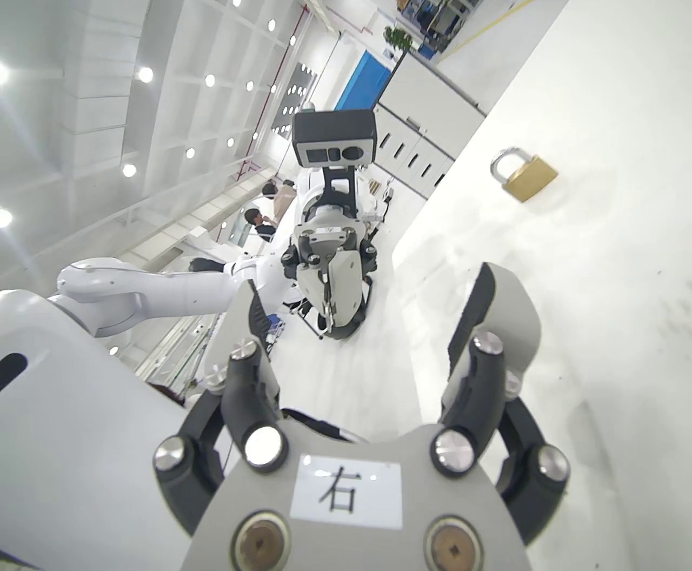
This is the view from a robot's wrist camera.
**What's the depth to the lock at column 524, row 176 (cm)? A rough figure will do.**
Approximately 27 cm.

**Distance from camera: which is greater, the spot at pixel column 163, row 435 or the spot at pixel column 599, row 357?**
The spot at pixel column 163, row 435.

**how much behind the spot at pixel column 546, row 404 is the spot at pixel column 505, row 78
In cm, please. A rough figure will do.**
205 cm, approximately.

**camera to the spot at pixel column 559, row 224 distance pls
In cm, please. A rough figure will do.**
Estimated at 23 cm.

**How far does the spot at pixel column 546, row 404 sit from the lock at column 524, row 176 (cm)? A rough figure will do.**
Approximately 22 cm.

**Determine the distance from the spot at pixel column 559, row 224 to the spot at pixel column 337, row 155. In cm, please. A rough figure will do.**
21 cm

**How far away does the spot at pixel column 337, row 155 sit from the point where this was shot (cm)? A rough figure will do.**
It's about 21 cm away.

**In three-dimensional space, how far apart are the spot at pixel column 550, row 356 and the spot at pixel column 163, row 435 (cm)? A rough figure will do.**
About 44 cm, straight-line.

